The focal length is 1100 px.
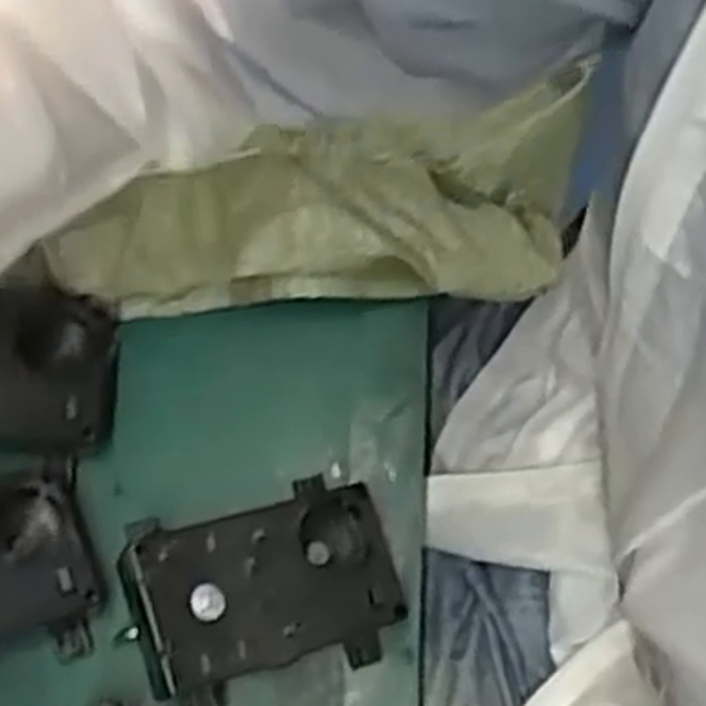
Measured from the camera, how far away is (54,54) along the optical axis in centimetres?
32.4

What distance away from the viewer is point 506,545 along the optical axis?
54.0 centimetres

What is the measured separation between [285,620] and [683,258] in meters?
0.206

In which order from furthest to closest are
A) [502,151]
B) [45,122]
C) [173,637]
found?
[502,151]
[173,637]
[45,122]

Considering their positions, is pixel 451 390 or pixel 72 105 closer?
pixel 72 105

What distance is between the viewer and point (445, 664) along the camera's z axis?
1.779 ft

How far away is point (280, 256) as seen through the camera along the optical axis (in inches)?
17.66

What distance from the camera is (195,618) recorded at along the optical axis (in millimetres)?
407

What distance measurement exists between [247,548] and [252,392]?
3.66 inches

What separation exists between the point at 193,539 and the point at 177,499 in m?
0.079

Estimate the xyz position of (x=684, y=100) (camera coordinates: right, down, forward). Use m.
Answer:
(0.080, -0.061, 0.266)

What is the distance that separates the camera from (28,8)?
31.3 cm

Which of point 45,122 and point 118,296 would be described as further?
point 118,296

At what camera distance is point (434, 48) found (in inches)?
13.37

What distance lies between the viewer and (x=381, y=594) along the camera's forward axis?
0.429 meters

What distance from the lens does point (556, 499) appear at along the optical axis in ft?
1.756

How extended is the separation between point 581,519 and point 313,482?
0.139 metres

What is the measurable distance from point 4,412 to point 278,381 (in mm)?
116

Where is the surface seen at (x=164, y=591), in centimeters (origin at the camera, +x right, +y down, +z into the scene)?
(-6.9, 8.8, 40.1)

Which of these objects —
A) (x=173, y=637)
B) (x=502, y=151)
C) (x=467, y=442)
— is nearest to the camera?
(x=173, y=637)

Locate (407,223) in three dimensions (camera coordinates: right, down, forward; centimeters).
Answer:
(2.3, -5.4, 46.8)

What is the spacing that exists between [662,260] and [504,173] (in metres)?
0.189

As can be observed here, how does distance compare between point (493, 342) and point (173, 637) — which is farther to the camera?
point (493, 342)
